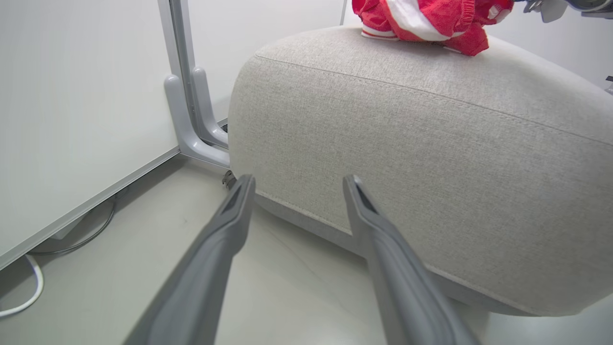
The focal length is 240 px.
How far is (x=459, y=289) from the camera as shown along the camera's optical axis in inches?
12.31

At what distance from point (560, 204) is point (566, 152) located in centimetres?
4.9

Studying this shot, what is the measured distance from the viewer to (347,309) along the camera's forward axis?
1.240ft

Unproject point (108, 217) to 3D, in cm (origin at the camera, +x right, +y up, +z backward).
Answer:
(-40.3, -10.7, -46.9)

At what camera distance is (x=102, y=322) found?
327 millimetres

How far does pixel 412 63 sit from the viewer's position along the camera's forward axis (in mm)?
268

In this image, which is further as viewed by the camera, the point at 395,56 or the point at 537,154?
the point at 395,56

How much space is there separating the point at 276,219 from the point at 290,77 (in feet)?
1.04

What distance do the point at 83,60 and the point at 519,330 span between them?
806 mm

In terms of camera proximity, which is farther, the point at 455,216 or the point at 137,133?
the point at 137,133

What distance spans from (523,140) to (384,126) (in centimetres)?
12.8

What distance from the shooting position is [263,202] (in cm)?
42.7

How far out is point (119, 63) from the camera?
0.38m

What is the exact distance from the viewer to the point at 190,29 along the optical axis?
49.3 cm

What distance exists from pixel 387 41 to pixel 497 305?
1.272 feet

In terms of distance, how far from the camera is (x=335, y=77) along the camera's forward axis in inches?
10.93

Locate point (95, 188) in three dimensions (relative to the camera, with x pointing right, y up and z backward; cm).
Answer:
(-37.6, -4.2, -40.9)

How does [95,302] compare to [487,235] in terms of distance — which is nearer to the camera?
[487,235]

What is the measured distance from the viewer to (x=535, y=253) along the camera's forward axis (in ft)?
0.77

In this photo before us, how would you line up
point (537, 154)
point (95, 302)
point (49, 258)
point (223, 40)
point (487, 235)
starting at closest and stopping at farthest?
1. point (537, 154)
2. point (487, 235)
3. point (95, 302)
4. point (49, 258)
5. point (223, 40)

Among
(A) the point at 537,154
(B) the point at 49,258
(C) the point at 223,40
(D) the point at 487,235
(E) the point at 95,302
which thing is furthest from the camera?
(C) the point at 223,40

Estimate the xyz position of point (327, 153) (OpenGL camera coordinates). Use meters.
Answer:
(0.028, 0.015, -0.300)

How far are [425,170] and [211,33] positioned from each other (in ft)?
1.82
